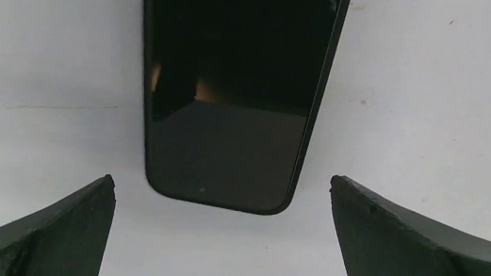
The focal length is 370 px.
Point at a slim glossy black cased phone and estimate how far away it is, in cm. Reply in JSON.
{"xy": [237, 66], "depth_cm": 15.4}
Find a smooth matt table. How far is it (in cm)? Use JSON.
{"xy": [16, 47], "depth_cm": 16.8}
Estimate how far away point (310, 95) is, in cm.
15.7
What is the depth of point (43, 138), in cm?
19.7
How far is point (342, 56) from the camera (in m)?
0.149
